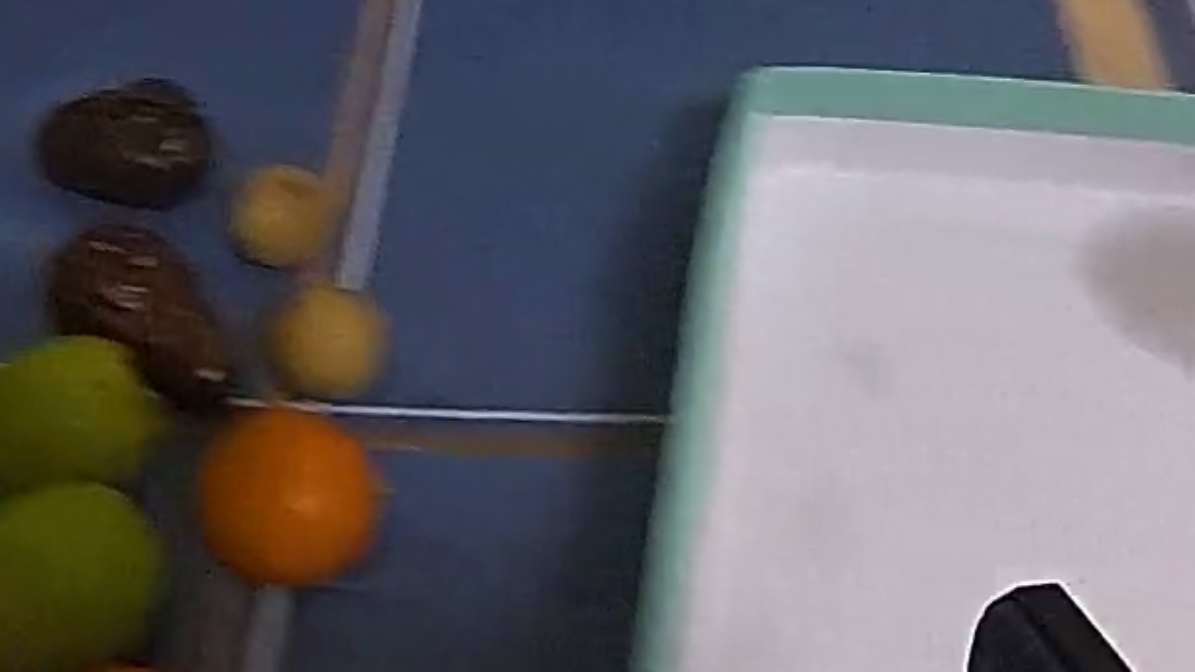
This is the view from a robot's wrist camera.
Q: If the small orange @ (287, 498) were pushed a little toward the right edge of the frame, would it get farther from the centre?
a: yes b: no
A: b
Q: If the picture were flipped upside down, would the dark brown fruit @ (114, 276) be above the small orange @ (287, 498)?
a: yes b: no
A: b
Q: If the robot was trying to centre the dark brown fruit @ (114, 276), did its aim overshoot to the left?
a: no b: yes
A: a
